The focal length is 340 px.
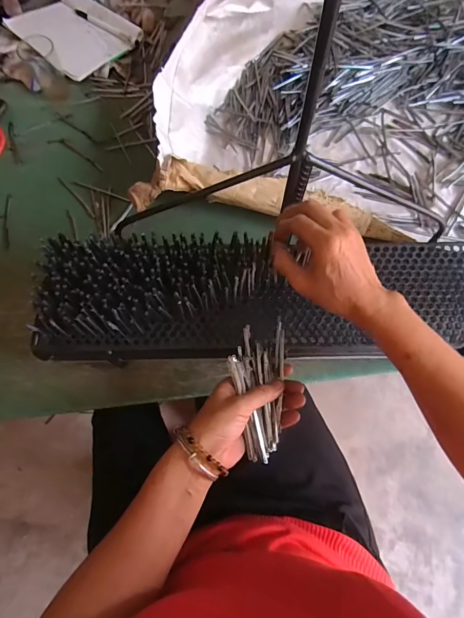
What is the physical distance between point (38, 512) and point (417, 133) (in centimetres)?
128.0

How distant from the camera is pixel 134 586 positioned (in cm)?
29.4

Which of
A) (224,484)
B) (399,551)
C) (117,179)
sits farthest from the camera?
(399,551)

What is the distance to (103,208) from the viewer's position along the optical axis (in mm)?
565

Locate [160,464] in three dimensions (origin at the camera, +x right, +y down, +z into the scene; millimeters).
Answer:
(-68, 147, 329)

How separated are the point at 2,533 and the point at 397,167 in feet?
4.207

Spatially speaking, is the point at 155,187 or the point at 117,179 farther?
the point at 117,179

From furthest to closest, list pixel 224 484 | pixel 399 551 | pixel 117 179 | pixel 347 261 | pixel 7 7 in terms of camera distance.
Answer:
1. pixel 399 551
2. pixel 7 7
3. pixel 117 179
4. pixel 224 484
5. pixel 347 261

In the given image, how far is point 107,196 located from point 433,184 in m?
0.543

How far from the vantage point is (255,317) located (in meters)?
0.428

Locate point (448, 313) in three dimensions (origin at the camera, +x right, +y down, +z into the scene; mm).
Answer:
(269, 6, 427)

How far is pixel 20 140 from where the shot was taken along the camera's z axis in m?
0.604

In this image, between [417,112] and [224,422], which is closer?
[224,422]

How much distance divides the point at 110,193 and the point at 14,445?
0.874 metres

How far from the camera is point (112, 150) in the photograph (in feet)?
1.962

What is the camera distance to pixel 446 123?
616 millimetres

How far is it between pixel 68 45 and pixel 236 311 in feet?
2.072

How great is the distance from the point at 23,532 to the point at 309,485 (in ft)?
3.083

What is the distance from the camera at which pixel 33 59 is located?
62.2 centimetres

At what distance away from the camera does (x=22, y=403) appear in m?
0.470

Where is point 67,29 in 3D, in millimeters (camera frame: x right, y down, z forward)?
(-317, -539, 662)

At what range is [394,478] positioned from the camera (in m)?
1.008

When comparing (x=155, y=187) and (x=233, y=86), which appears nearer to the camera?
(x=155, y=187)
